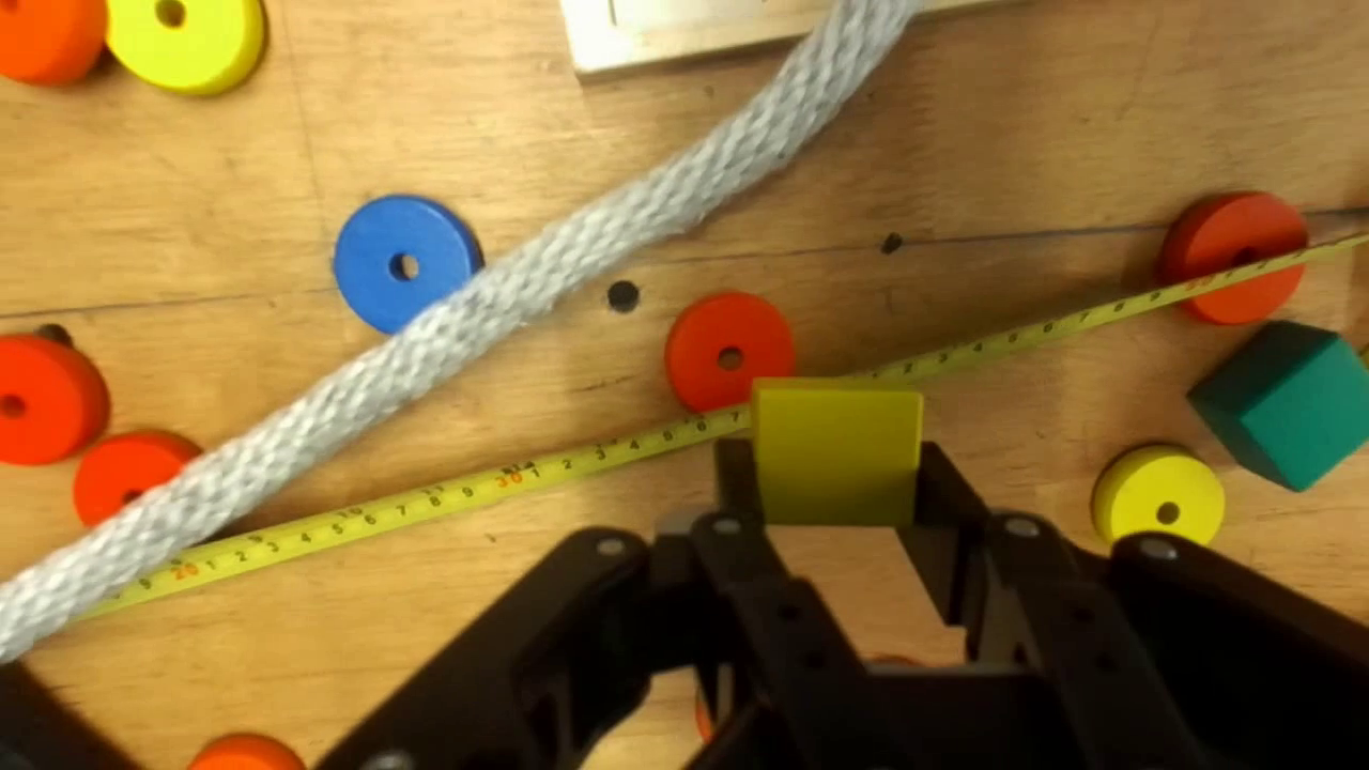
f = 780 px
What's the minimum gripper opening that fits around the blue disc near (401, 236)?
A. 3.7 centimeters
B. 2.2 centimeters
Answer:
A
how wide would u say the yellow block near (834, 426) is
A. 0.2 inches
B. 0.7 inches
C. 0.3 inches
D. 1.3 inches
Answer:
D
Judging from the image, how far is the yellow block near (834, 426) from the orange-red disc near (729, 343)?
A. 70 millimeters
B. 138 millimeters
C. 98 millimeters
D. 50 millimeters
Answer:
A
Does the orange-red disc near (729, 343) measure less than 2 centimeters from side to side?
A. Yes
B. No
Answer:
B
